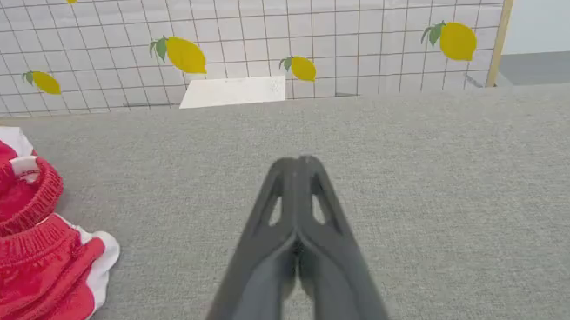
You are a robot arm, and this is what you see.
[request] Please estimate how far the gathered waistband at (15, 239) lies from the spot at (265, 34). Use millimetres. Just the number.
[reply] 737
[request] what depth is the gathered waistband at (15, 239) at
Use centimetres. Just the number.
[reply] 22.0
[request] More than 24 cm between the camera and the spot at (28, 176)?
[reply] Yes
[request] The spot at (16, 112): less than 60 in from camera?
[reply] Yes
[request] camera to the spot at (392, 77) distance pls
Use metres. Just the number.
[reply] 0.940
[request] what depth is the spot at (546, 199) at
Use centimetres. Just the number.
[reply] 29.2
